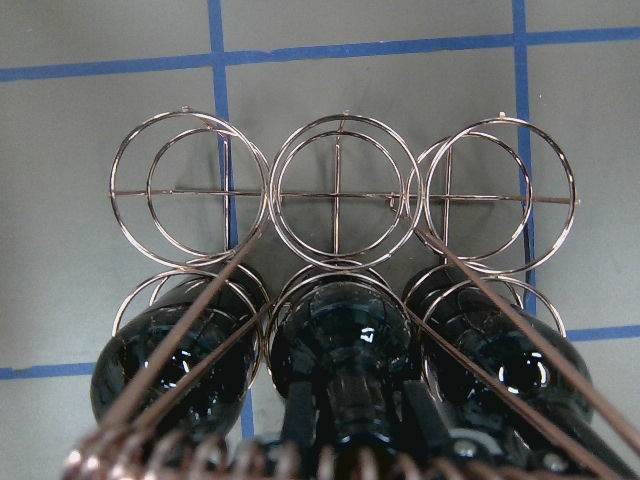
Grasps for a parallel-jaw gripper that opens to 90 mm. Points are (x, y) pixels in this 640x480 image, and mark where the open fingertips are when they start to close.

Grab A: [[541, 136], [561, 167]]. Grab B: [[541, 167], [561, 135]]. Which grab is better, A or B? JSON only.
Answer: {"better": "B", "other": "too_narrow"}

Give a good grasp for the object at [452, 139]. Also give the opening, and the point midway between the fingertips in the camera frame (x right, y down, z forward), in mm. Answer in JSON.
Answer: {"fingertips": [[532, 156], [559, 130]], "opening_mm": 29, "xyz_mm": [173, -73, 362]}

